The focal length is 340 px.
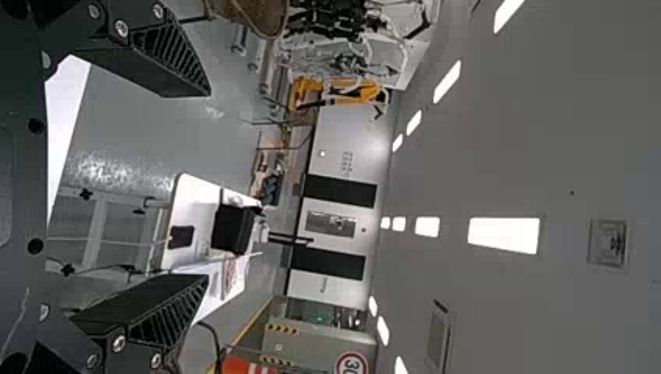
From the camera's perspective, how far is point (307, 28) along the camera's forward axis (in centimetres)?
305.8

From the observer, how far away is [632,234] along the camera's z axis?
1.66m

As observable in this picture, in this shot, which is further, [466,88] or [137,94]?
[466,88]

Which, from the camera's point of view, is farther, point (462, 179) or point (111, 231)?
point (462, 179)

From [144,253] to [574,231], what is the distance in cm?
270.5

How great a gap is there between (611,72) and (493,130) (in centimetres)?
149.8

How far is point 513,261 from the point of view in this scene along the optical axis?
2687 mm

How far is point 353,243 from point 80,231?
23.199 ft

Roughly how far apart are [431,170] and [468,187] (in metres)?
1.61

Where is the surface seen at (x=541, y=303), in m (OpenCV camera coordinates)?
(1.424, 0.799, 2.264)

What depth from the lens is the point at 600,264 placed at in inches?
71.49

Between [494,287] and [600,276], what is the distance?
117.8cm

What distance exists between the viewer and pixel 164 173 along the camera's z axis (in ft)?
7.67

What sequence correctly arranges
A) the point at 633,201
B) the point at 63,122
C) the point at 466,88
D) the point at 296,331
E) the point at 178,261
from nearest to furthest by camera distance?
the point at 63,122 → the point at 178,261 → the point at 633,201 → the point at 466,88 → the point at 296,331

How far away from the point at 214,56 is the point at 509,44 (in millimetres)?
2879

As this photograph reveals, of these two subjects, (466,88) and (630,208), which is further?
(466,88)

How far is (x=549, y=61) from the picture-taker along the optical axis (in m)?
2.64

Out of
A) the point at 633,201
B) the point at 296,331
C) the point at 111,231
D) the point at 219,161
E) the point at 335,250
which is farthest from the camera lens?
the point at 335,250

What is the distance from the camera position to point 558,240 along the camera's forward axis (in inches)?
86.16

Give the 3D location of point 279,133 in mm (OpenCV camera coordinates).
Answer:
(-831, -844, 5463)

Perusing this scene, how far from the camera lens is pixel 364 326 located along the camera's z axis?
8.61m

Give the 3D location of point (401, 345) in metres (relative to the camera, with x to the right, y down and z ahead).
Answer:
(1.135, 2.594, 5.439)

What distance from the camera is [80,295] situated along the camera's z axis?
1.74m
